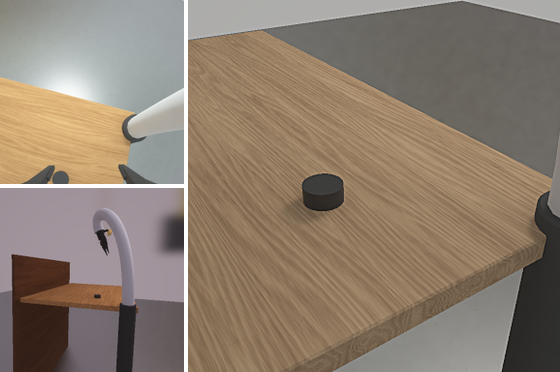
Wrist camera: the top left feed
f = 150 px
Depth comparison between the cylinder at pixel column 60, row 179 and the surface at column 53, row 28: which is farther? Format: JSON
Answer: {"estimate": "surface at column 53, row 28"}
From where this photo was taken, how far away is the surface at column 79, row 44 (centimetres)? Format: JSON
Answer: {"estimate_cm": 175.2}
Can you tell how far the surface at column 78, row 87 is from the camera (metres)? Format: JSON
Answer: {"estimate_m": 1.503}
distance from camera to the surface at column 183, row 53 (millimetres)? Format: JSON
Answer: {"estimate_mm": 2077}
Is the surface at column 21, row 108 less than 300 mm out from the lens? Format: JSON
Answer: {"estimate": false}
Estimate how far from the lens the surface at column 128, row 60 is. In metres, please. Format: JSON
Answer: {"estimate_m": 1.767}
